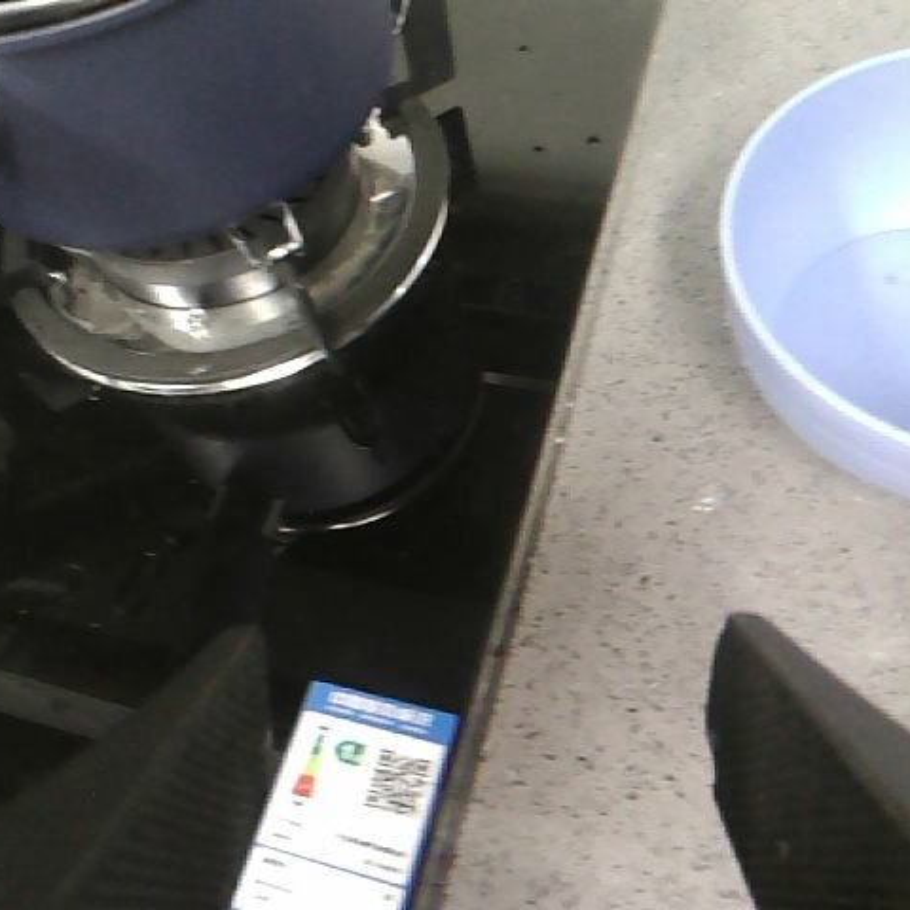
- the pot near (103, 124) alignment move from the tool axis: 101mm left, 61mm up
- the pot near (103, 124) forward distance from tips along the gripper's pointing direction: 161mm
